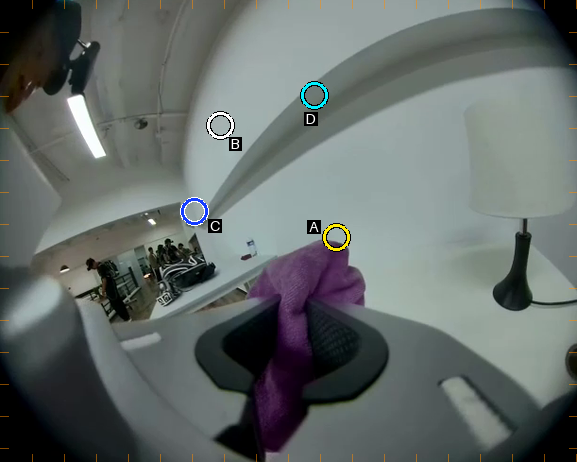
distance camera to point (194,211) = 255 cm
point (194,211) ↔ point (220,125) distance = 214 cm
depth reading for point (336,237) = 70 cm
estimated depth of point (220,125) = 93 cm
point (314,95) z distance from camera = 44 cm
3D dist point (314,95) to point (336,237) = 66 cm
